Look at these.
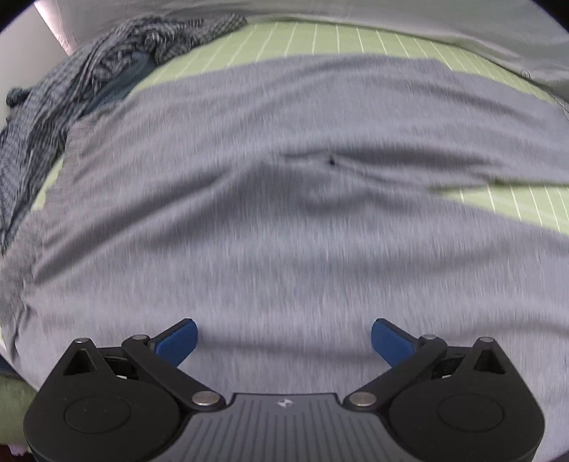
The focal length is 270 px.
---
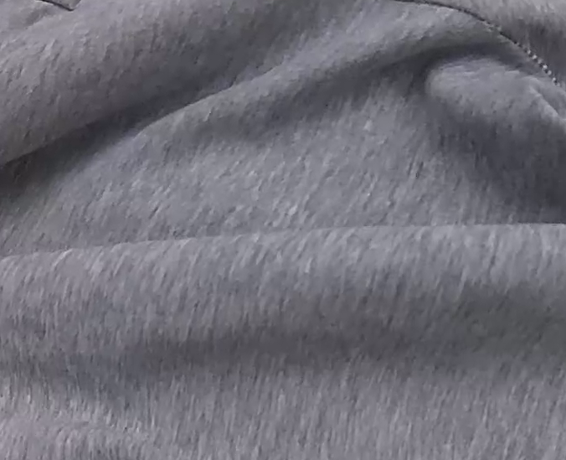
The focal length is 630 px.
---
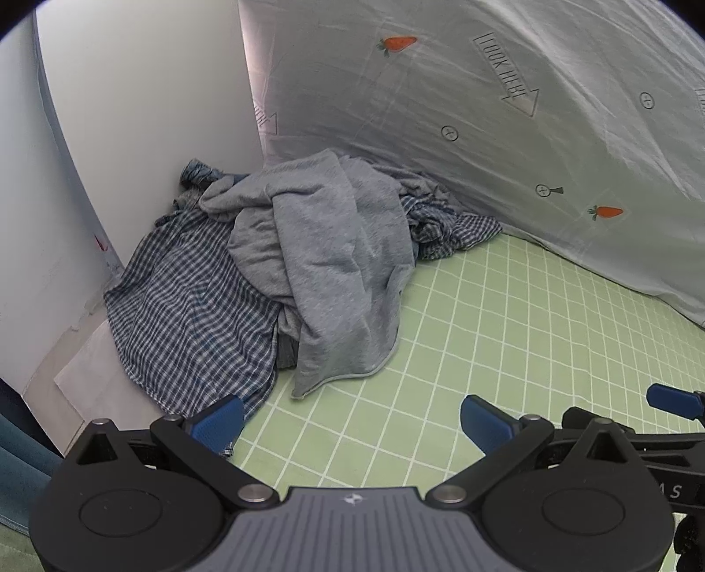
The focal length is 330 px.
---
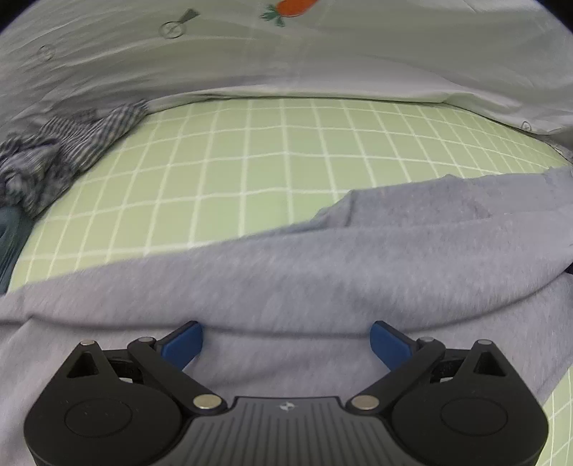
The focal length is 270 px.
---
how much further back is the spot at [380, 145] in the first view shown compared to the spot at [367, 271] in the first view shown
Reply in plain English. 1.4 inches more distance.
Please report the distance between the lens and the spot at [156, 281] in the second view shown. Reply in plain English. 5.9 inches from the camera.
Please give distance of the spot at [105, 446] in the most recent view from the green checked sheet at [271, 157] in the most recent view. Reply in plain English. Just about 9.0 inches.
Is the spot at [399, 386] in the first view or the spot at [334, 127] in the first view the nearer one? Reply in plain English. I'd say the spot at [399, 386] in the first view.
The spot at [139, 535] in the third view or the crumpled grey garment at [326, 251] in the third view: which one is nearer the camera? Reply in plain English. The spot at [139, 535] in the third view is nearer.
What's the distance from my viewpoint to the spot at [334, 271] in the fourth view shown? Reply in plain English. Depth: 5.7 inches.
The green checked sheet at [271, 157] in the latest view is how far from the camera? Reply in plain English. It's about 8.9 inches away.
